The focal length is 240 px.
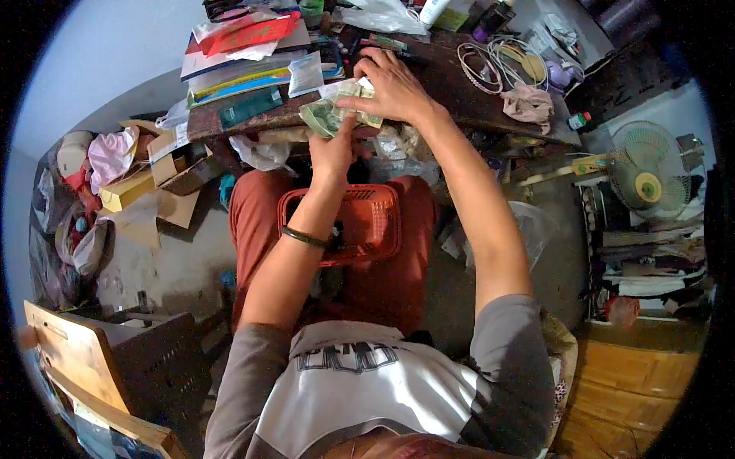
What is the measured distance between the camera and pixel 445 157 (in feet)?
0.949

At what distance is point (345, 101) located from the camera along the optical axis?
310 mm

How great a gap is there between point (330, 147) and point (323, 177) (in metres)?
0.042

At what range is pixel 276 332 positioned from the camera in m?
0.264

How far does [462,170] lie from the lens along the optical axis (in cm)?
28.2

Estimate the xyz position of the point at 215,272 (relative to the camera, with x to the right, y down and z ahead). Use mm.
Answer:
(-602, 189, 799)

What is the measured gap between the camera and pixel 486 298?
251 millimetres

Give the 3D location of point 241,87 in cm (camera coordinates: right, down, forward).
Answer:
(-19.0, -21.4, 28.0)

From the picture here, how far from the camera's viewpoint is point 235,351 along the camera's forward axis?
0.758ft

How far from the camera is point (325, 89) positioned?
31.9 cm

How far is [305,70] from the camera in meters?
0.284

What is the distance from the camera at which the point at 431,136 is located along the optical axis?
0.944 ft

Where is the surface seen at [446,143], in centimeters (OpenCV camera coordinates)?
(10.5, -10.8, 28.1)

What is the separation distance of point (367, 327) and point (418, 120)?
37.5cm
